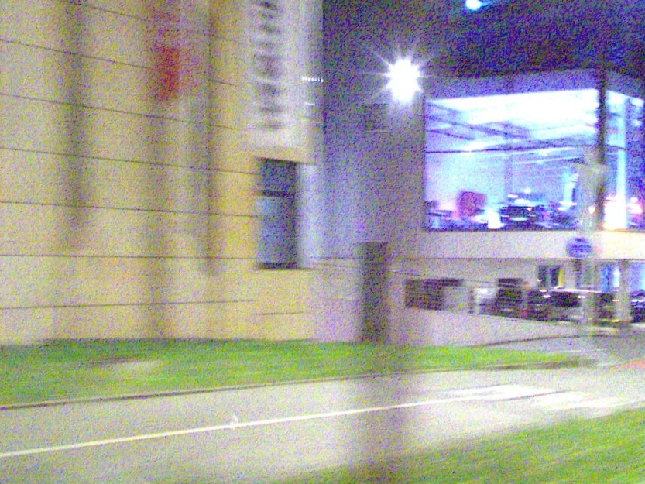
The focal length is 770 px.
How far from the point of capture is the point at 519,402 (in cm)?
924

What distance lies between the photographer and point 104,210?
13732 millimetres

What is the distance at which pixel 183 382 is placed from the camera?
29.9 ft

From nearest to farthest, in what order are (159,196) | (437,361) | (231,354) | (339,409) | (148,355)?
(339,409) → (148,355) → (231,354) → (437,361) → (159,196)

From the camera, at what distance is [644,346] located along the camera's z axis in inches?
744

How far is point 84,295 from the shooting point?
13421 millimetres

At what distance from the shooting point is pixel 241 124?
13.6m

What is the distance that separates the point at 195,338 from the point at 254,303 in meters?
3.08

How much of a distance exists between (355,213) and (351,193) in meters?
0.75

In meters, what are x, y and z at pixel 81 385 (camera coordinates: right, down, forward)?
(-2.68, 1.53, 8.31)

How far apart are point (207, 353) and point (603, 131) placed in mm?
21549

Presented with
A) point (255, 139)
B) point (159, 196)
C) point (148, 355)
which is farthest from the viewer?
point (159, 196)

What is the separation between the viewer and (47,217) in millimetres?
12979

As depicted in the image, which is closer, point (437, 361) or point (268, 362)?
point (268, 362)

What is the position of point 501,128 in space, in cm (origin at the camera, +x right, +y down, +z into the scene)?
(644, -395, 2882)

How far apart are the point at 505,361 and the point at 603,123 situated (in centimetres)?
1665

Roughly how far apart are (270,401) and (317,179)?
22546 mm

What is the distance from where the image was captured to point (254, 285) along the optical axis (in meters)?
16.0

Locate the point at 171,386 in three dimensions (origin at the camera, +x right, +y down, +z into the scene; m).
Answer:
(-1.80, 1.64, 8.91)

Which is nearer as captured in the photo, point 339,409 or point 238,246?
point 339,409

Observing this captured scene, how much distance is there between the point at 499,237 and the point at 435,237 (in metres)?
2.30

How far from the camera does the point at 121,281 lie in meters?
13.9

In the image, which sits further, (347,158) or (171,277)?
(347,158)
